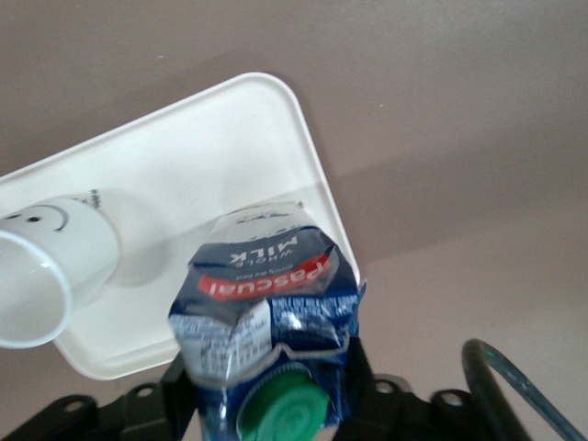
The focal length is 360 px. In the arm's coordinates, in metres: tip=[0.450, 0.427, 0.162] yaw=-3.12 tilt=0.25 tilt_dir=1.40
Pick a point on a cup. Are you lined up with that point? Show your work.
Cup: pixel (60, 250)
Spot straight below the gripper: (290, 224)
Offset right in the image ~ -0.157 m
Offset up in the image ~ 0.010 m (measured in the arm's xy plane; from this camera angle, the point appears below the landing spot)
Image right, in the arm's axes = (cos(yaw), sin(yaw)) = (cos(-3.12), sin(-3.12)) = (-1.000, -0.022)
Image up, in the arm's axes = (-sin(yaw), cos(yaw)) = (0.022, -1.000)
Move = offset right * image right + offset up * image up = -0.157 * (-1.000, -0.022) + 0.010 * (0.022, -1.000) = (0.157, -0.007) m
Target = tip + move = (0.450, 0.427) + (0.157, -0.007) = (0.607, 0.420) m
Distance to move = sqrt(0.157**2 + (-0.007)**2) = 0.157 m
Lined up (within 0.02 m)? 0.157 >= 0.02, so no
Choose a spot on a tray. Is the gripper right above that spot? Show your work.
Tray: pixel (230, 147)
Spot straight below the gripper: (290, 224)
Offset right in the image ~ -0.049 m
Offset up in the image ~ 0.069 m
Image right, in the arm's axes = (cos(yaw), sin(yaw)) = (cos(-3.12), sin(-3.12)) = (-1.000, -0.022)
Image up, in the arm's axes = (-sin(yaw), cos(yaw)) = (0.022, -1.000)
Move = offset right * image right + offset up * image up = -0.049 * (-1.000, -0.022) + 0.069 * (0.022, -1.000) = (0.051, -0.068) m
Target = tip + move = (0.450, 0.427) + (0.051, -0.068) = (0.501, 0.359) m
Distance to move = sqrt(0.051**2 + (-0.068)**2) = 0.085 m
Lined up (within 0.02 m)? 0.085 >= 0.02, so no
